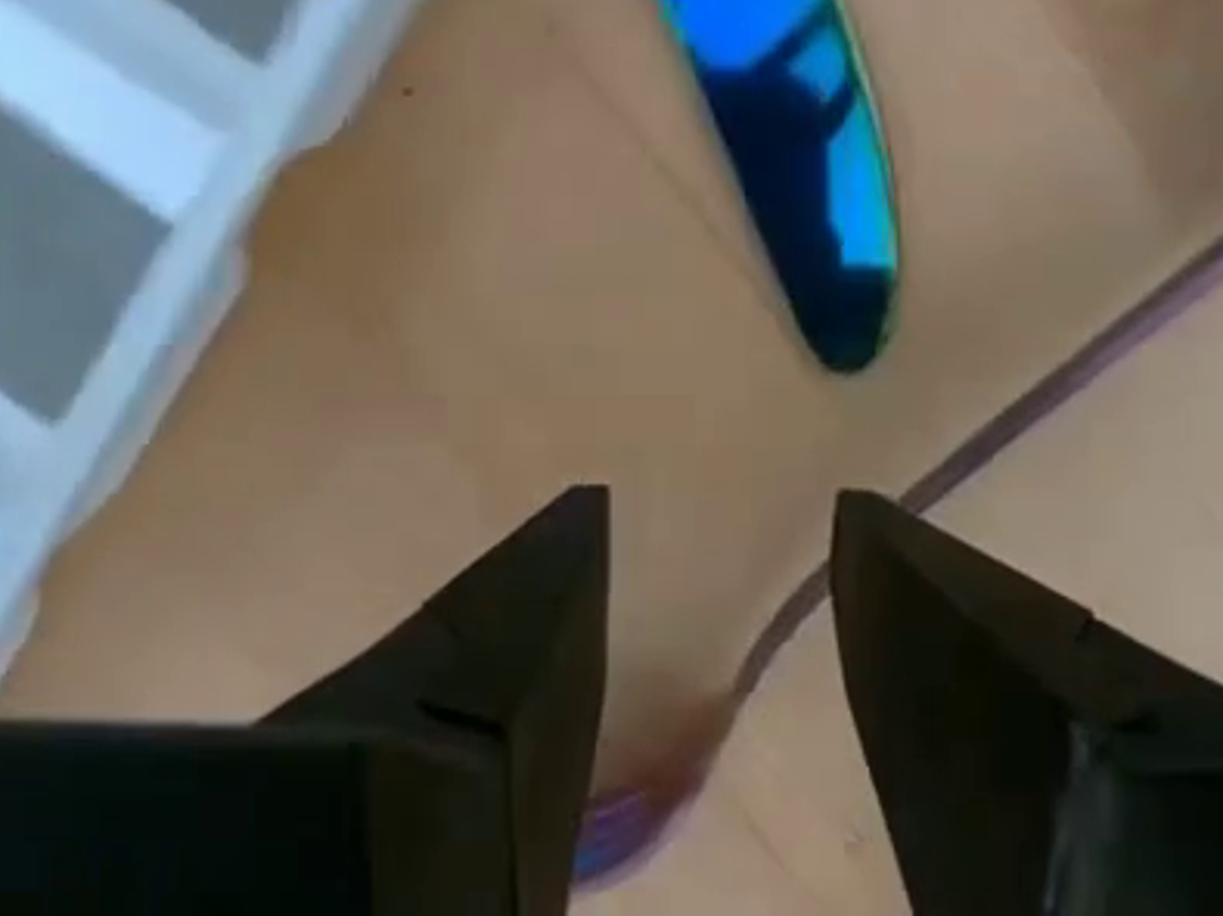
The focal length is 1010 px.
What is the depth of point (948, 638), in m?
0.077
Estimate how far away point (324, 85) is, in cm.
13.3
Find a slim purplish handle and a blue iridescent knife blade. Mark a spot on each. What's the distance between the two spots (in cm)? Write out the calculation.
Slim purplish handle: at (1187, 296), depth ≈ 13.5 cm
Blue iridescent knife blade: at (765, 63), depth ≈ 13.1 cm
Gap in the image plane ≈ 6.5 cm
Depth gap = 13.5 − 13.1 = 0.4 cm
Straight-line distance = √(gap in the image plane² + depth gap²) = √(6.5² + 0.4²) = 6.5 cm
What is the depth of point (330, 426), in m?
0.145
